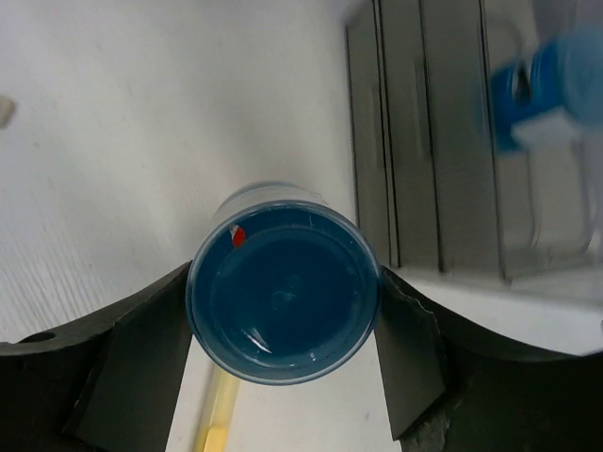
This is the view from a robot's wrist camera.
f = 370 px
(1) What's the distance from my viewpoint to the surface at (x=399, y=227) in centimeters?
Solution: 30.3
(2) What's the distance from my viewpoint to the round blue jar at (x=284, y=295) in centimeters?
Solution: 12.4
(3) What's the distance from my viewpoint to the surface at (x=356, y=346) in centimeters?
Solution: 12.7
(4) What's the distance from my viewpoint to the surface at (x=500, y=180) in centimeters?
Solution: 21.9
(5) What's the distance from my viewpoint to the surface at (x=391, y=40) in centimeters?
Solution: 30.5
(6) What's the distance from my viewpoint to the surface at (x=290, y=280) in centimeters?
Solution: 12.3
